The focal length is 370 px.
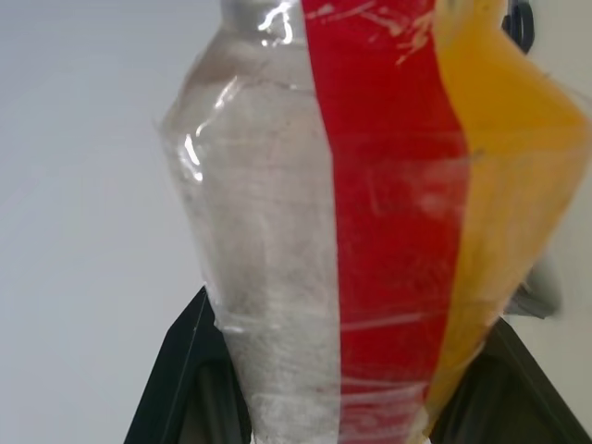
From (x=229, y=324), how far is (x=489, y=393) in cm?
4.9

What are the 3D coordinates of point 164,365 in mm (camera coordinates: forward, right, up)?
(60, -21, -24)

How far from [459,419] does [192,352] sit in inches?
2.01

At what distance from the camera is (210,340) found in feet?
0.209

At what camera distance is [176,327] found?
0.066 meters

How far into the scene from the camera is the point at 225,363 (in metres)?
0.062

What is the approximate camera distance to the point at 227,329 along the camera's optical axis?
6.5 centimetres

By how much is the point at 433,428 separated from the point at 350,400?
0.020 meters

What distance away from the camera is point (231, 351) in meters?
0.065

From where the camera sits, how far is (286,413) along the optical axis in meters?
0.064

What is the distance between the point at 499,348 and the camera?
6.6 centimetres

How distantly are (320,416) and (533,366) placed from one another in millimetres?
40

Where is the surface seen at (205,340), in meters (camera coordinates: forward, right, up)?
(0.064, -0.015, -0.021)

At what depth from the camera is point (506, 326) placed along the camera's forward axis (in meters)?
0.070

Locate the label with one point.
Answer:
(392, 213)
